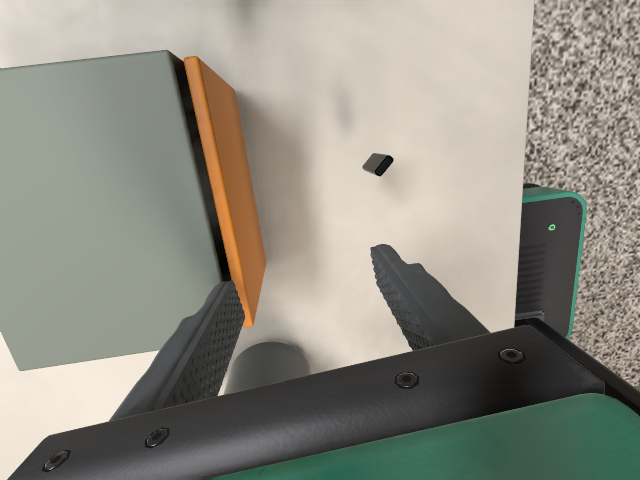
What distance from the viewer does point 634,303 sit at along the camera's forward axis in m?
1.34

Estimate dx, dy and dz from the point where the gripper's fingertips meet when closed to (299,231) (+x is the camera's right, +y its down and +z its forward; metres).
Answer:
(-0.012, -0.032, 0.126)

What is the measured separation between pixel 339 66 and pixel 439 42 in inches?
3.36

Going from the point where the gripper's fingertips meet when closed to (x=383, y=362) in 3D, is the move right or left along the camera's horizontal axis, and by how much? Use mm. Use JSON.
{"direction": "right", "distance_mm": 21}

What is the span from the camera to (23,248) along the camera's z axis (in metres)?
0.18

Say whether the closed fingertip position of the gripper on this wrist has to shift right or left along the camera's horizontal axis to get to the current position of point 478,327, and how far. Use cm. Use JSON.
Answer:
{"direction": "right", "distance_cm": 5.1}

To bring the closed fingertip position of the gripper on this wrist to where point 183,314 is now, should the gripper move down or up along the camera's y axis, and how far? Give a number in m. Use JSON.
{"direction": "down", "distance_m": 0.020}

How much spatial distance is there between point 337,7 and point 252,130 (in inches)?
4.60

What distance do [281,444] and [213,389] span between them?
78 mm

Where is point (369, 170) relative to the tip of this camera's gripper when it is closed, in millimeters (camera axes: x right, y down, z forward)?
(42, -73, 47)

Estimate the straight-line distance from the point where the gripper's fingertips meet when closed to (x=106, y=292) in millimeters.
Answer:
114

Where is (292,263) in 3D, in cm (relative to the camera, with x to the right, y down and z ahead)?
(-2.7, 2.3, 31.9)

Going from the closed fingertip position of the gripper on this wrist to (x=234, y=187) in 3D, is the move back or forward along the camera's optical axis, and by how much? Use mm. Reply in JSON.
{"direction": "forward", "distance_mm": 26}

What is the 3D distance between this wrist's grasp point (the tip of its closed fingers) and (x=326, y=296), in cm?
15.2

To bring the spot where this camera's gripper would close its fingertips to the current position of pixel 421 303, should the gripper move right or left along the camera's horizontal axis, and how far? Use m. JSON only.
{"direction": "right", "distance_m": 0.042}

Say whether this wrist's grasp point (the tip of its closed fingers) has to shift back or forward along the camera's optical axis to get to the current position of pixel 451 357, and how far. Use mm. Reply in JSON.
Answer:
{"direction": "back", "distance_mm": 117}

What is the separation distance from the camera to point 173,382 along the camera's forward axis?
101mm

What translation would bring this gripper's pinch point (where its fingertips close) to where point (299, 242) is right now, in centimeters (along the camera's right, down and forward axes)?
(-1.2, -2.2, 12.9)

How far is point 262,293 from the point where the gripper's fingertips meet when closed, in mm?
152

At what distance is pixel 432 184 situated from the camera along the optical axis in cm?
30.7
